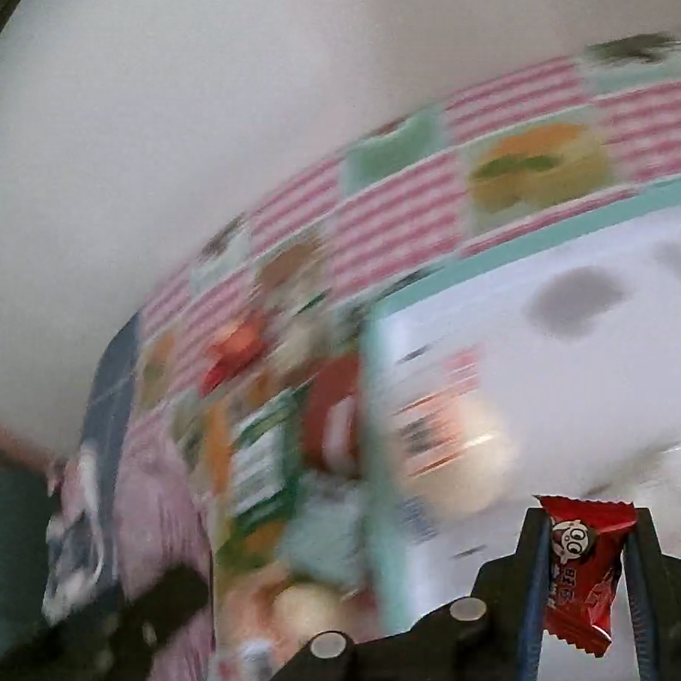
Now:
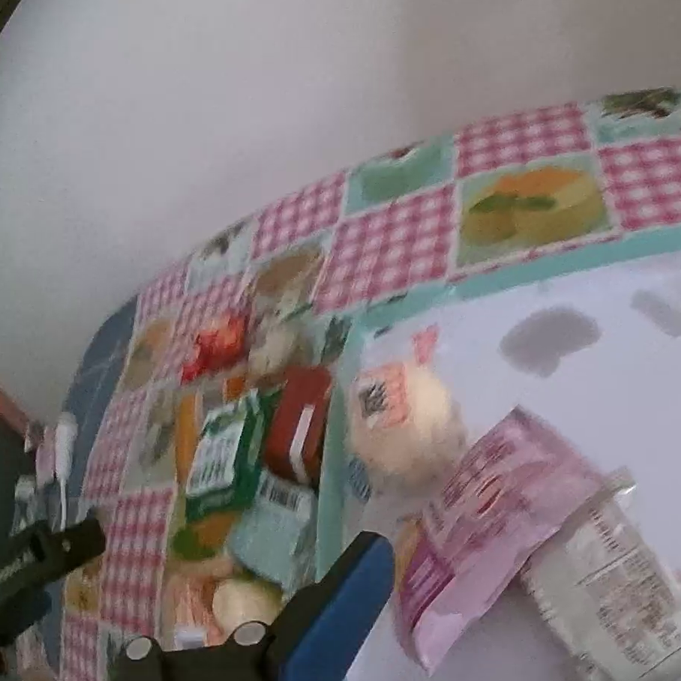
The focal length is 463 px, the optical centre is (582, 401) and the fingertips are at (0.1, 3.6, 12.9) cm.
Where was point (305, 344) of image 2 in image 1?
[325, 336]
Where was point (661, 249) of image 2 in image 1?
[675, 201]
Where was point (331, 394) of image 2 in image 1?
[361, 382]
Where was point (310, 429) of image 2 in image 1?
[348, 422]
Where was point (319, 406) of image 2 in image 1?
[351, 398]
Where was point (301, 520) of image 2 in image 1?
[352, 515]
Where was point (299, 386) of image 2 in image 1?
[326, 379]
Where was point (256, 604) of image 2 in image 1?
[317, 608]
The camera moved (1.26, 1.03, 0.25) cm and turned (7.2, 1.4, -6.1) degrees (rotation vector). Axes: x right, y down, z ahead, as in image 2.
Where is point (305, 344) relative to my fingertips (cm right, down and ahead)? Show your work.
Match in image 1: (325, 336)
Lens distortion: too large to triangulate
Estimated depth ≈ 27.6 cm
Right of the camera ≈ -19.0 cm
Down from the camera ≈ -3.9 cm
From the fingertips = (right, down, depth) - fingertips = (-19.0, -3.9, 27.6) - (0.1, 3.6, 12.9) = (-19.1, -7.5, 14.7) cm
Would the fingertips close on that exact spot? no
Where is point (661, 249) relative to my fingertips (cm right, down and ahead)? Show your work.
Match in image 1: (675, 201)
Lens distortion: too large to triangulate
Estimated depth ≈ 24.9 cm
Right of the camera ≈ 4.5 cm
Down from the camera ≈ -8.6 cm
From the fingertips = (right, down, depth) - fingertips = (4.5, -8.6, 24.9) - (0.1, 3.6, 12.9) = (4.4, -12.2, 12.0) cm
Would the fingertips close on that exact spot? no
